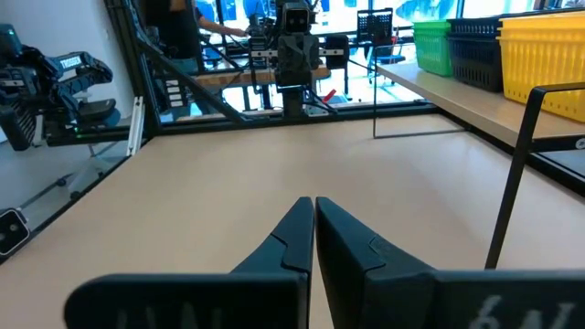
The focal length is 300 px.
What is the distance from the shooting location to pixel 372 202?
0.42 metres

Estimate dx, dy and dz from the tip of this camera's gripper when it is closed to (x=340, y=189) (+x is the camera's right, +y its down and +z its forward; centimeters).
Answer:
(6.3, 1.8, 34.9)

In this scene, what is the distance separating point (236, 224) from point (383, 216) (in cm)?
19.5

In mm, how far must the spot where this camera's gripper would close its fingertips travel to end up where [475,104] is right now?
271

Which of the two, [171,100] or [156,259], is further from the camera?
[171,100]

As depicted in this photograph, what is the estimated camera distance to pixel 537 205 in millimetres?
390

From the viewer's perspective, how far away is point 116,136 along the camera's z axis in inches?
27.43

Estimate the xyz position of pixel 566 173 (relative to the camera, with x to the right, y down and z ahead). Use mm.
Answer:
(402, 11, 432)

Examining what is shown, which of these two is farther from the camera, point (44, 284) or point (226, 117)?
point (226, 117)

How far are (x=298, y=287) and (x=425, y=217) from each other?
39.3 centimetres

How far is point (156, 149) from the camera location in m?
0.67

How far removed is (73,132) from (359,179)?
65.1 cm

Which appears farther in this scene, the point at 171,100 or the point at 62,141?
the point at 171,100

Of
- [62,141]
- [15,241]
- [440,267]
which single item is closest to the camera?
[440,267]

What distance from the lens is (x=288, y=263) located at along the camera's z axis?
6.1 centimetres

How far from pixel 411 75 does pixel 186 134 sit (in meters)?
0.54

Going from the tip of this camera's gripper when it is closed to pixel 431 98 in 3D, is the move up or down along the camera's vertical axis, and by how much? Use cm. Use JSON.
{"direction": "up", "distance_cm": 10.1}

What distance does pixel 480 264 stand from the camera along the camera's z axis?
30.7 cm

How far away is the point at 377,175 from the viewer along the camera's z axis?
0.49 metres

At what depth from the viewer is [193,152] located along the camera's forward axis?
636mm

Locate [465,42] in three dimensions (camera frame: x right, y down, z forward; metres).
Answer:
(0.203, -0.144, 0.345)

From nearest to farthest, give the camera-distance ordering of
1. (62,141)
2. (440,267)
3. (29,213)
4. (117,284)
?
(117,284) < (440,267) < (29,213) < (62,141)

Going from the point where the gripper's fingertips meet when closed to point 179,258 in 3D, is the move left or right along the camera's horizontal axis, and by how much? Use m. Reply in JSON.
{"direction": "left", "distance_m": 0.143}

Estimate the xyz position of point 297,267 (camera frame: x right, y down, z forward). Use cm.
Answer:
(0.1, 2.1, 6.0)

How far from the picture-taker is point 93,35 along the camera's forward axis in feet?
7.88

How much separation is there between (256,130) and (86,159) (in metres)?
0.38

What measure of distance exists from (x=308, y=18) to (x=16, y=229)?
0.53 meters
